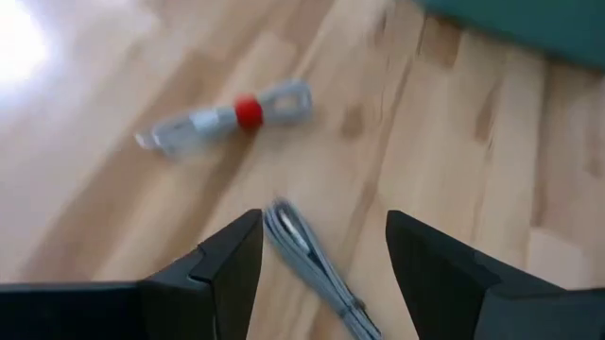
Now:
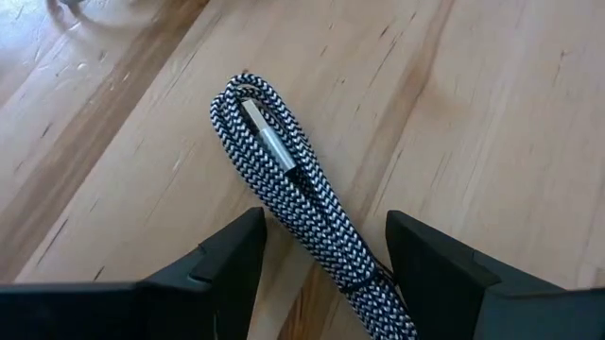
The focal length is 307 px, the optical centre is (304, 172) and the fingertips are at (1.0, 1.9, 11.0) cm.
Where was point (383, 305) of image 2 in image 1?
[361, 322]
